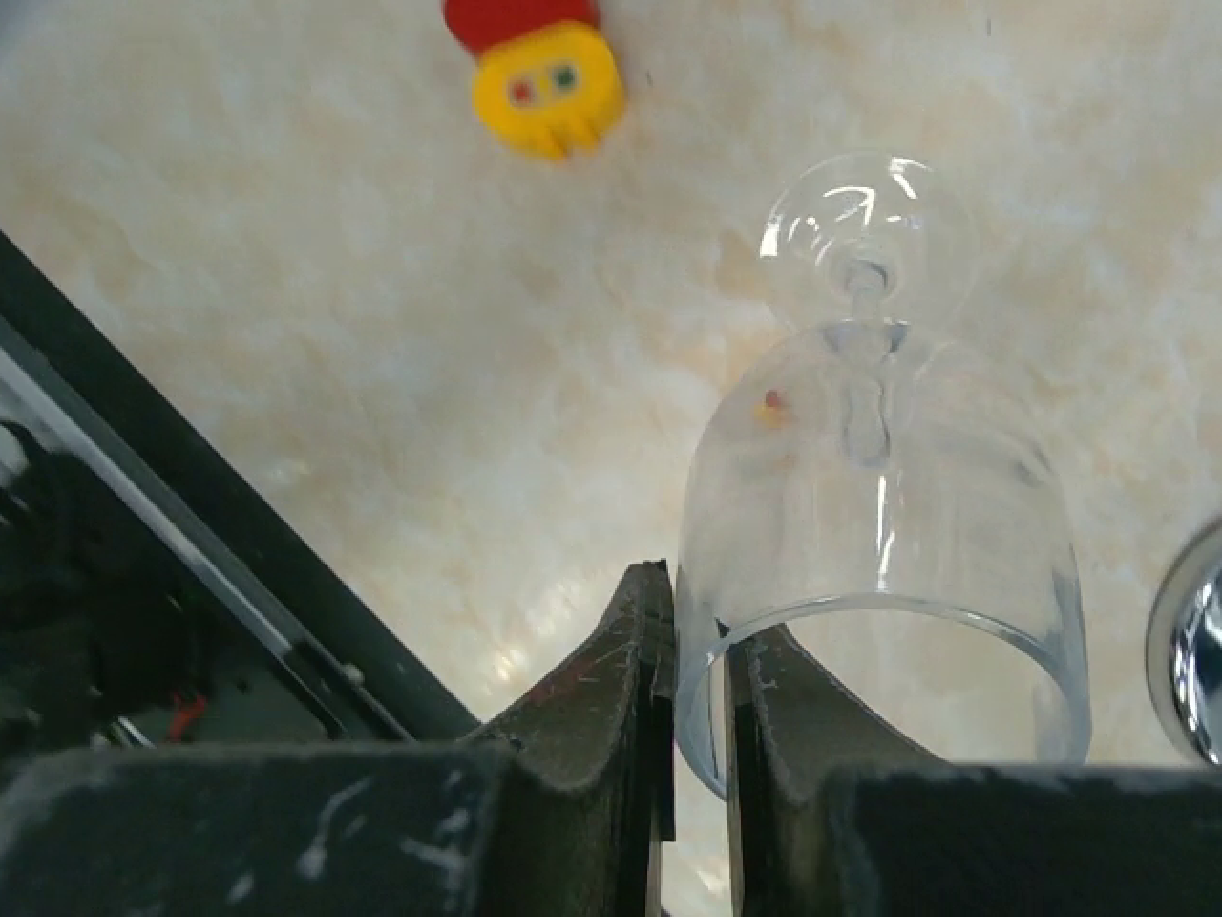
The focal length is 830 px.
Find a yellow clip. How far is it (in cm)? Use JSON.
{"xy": [547, 94], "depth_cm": 34.9}
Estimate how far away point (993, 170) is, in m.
0.37
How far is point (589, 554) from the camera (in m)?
0.39
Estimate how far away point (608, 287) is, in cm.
38.5
